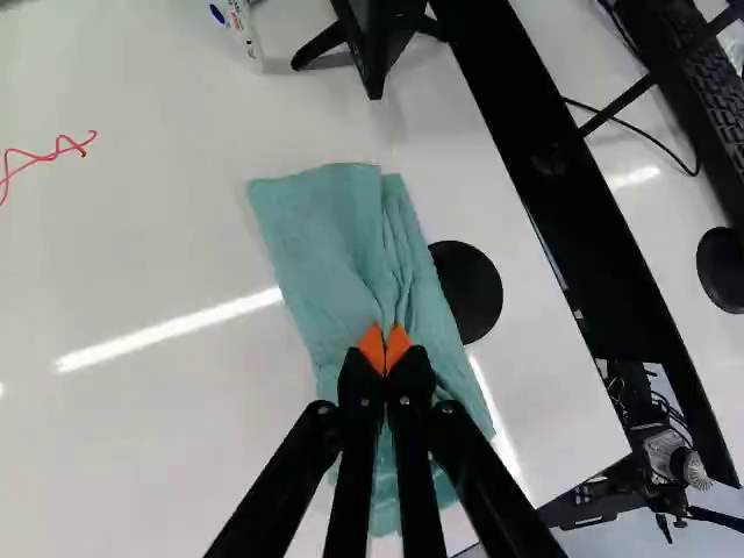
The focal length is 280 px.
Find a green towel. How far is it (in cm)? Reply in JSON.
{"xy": [316, 227], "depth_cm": 21.5}
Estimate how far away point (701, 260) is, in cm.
26.6
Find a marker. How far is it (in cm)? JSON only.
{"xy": [242, 26], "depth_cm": 20.6}
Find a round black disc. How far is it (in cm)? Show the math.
Pixel: (467, 294)
Edge pixels: (455, 241), (489, 331)
Apparent size = sqrt((489 - 455)**2 + (331 - 241)**2) = 96 px
Real size ~ 8.3 cm
Distance = focal length * real size / apparent size = 280 * 8.3 / 96 = 24.2 cm
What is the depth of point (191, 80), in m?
0.238
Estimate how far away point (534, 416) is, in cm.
23.1
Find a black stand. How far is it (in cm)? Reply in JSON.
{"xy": [374, 40], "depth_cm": 17.1}
